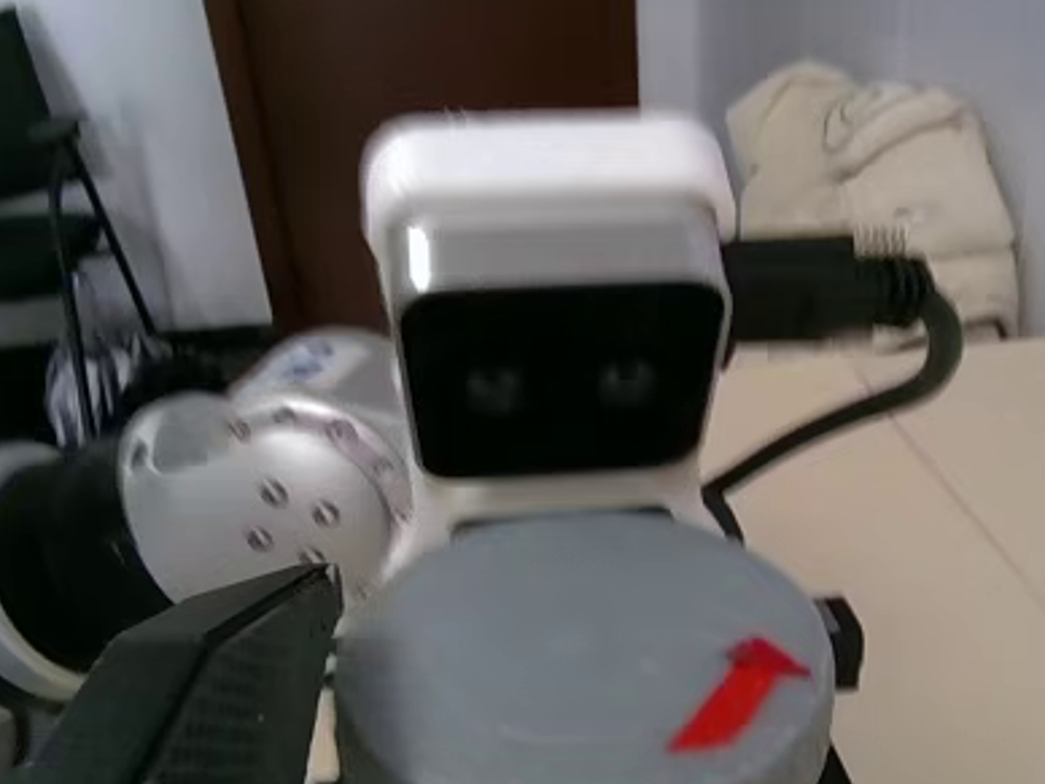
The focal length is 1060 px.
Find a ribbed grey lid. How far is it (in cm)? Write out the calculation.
Position in the image: (521, 682)
Edges: (340, 705), (830, 705)
Apparent size = 830 - 340 = 490 px
True size ≈ 3.8 cm
Depth = focal length × true size / apparent size = 1060 × 3.8 / 490 = 8.2 cm
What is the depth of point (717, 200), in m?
0.129
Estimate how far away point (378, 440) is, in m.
0.219
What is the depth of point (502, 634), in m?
0.087
